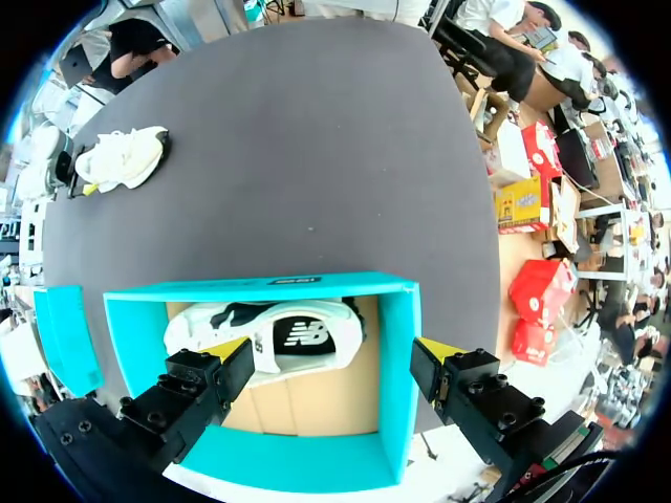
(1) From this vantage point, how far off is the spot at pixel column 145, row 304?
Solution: 9.7 inches.
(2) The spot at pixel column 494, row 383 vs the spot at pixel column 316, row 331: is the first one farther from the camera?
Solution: No.
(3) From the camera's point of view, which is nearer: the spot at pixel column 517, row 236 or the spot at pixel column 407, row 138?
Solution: The spot at pixel column 407, row 138.
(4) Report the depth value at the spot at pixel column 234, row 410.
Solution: 11.7 inches.
